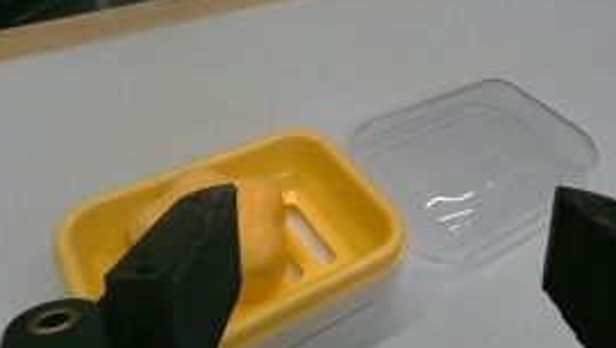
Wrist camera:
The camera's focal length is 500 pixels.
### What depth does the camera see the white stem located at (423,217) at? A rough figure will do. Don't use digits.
not visible

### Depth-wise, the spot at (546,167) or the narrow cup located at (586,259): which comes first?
narrow cup not visible

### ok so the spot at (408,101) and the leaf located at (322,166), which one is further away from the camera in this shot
no leaf visible

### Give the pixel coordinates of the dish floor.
(310,233)

